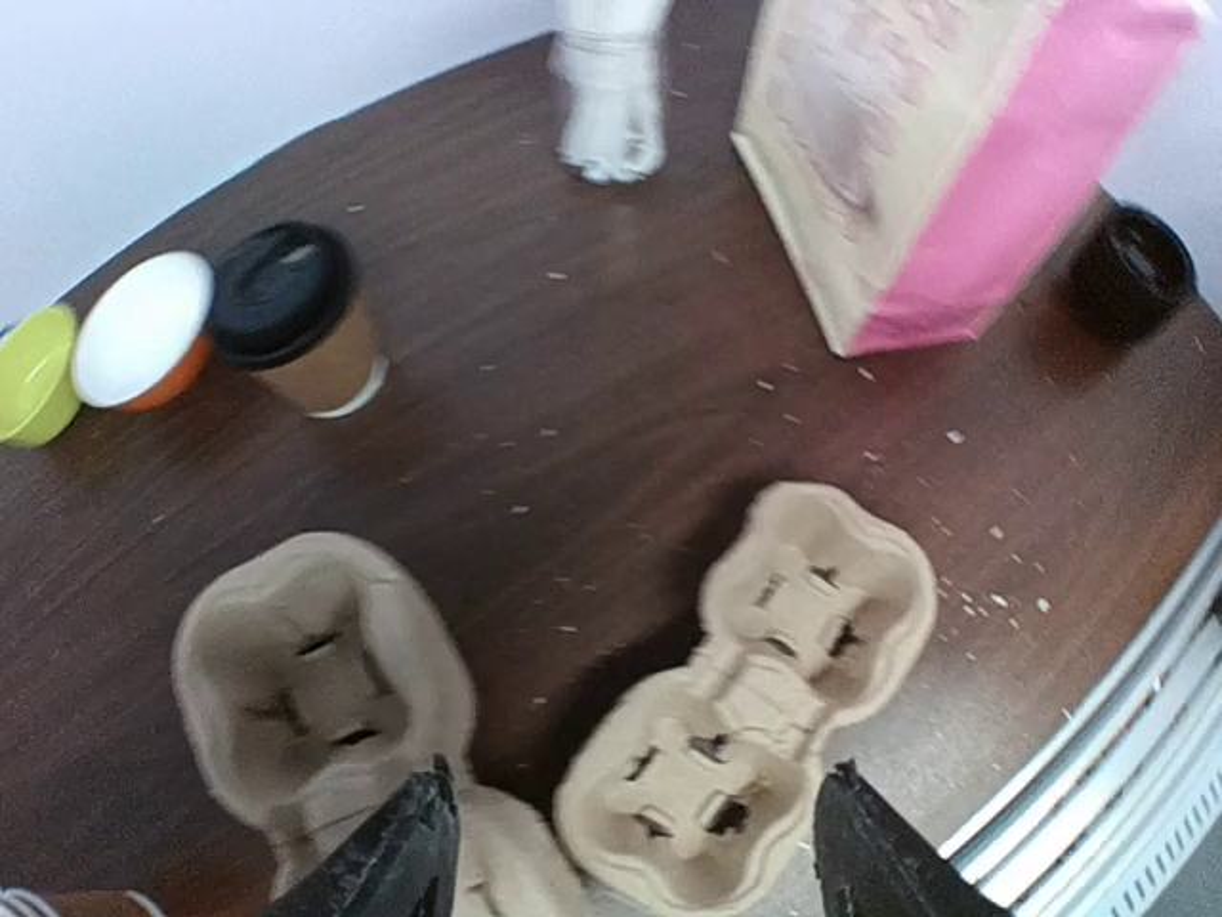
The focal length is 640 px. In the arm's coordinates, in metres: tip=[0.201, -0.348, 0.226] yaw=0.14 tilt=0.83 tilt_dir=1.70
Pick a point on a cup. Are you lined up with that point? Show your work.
Cup: pixel (291, 323)
Where the gripper would land if it went straight down: (636, 757)
Offset right in the image ≈ -0.167 m
Offset up in the image ≈ 0.186 m
Image right, in the arm's axes = (cos(yaw), sin(yaw)) = (cos(0.14), sin(0.14)) = (0.990, 0.140)
Image up, in the arm's axes = (-sin(yaw), cos(yaw)) = (-0.140, 0.990)
Move = offset right × image right + offset up × image up = -0.167 × (0.990, 0.140) + 0.186 × (-0.140, 0.990) = (-0.191, 0.161) m
New position = tip + move = (0.201, -0.348) + (-0.191, 0.161) = (0.010, -0.187) m
Length of the move = √((-0.191)² + 0.161²) = 0.250 m
Lined up (within 0.02 m)? 0.250 ≥ 0.02, so no
